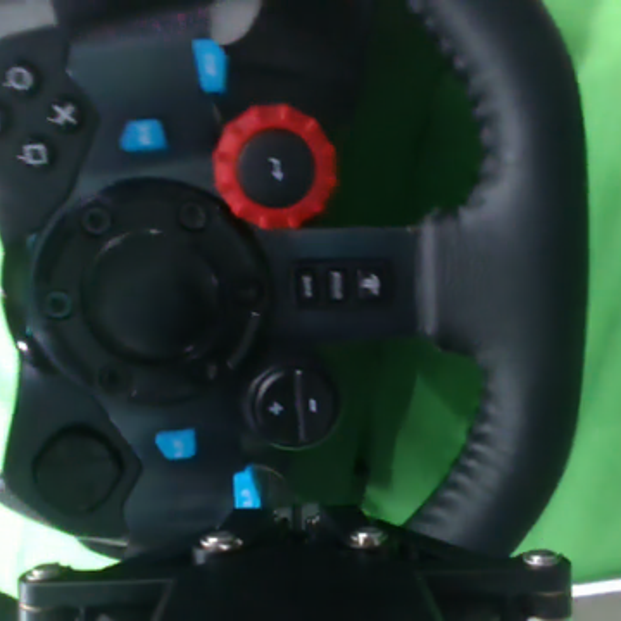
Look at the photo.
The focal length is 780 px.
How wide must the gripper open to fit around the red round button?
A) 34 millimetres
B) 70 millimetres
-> A
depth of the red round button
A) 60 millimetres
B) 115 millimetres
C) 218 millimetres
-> C
